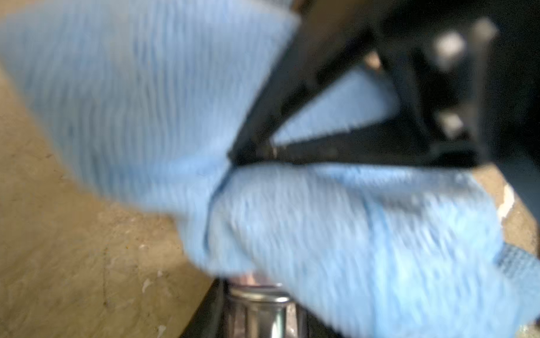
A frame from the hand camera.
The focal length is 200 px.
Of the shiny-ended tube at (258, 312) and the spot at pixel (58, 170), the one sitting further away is the spot at pixel (58, 170).
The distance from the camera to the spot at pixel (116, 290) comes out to 90 millimeters.
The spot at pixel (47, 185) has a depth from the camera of 93 millimeters.
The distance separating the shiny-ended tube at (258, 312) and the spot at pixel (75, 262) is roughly 87 millimeters.
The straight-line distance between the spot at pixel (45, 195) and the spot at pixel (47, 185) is 4 millimeters.
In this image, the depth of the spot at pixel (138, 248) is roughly 95 millimeters.
